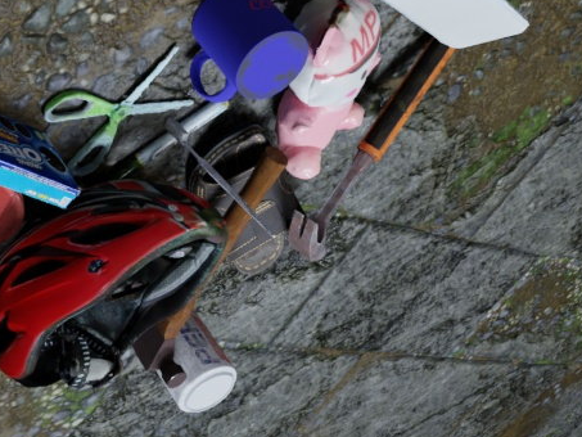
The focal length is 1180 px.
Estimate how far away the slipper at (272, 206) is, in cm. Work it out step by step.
Opposite edges: (218, 141), (279, 259)
Real size across the view ≈ 14.9 cm
Size in the image = √((279 - 218)² + (259 - 141)²) = 133 px
Depth = focal length · real size / size in the image = 1180 · 14.9 / 133 = 132.2 cm
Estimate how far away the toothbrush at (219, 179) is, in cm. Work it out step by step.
Opposite edges: (165, 125), (270, 234)
Real size across the view ≈ 14.8 cm
Size in the image = √((270 - 165)² + (234 - 125)²) = 151 px
Depth = focal length · real size / size in the image = 1180 · 14.8 / 151 = 115.7 cm
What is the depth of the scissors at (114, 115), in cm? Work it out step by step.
Opposite edges: (42, 115), (179, 47)
Real size across the view ≈ 14.9 cm
Size in the image = √((179 - 42)² + (115 - 47)²) = 153 px
Depth = focal length · real size / size in the image = 1180 · 14.9 / 153 = 114.9 cm
